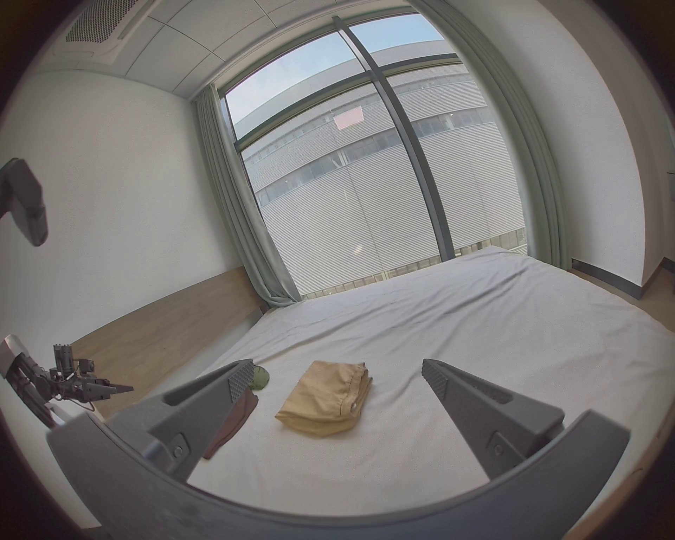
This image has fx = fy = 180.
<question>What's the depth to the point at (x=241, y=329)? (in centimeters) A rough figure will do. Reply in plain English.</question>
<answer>The point at (x=241, y=329) is at a depth of 133 cm.</answer>
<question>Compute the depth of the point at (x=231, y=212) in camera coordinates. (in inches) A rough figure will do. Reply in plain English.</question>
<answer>The point at (x=231, y=212) lies at roughly 55 in from the camera.</answer>
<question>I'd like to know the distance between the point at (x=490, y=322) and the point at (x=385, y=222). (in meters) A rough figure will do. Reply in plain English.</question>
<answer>The direct distance between the point at (x=490, y=322) and the point at (x=385, y=222) works out to 1.05 m.</answer>
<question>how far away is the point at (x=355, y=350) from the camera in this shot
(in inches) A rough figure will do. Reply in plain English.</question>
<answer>The estimated depth of the point at (x=355, y=350) from the camera is 26 in.</answer>
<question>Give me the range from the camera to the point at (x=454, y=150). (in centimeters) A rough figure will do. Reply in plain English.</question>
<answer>In camera coordinates, the point at (x=454, y=150) has a depth of 103 cm.</answer>
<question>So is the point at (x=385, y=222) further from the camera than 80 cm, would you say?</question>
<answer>Yes.</answer>
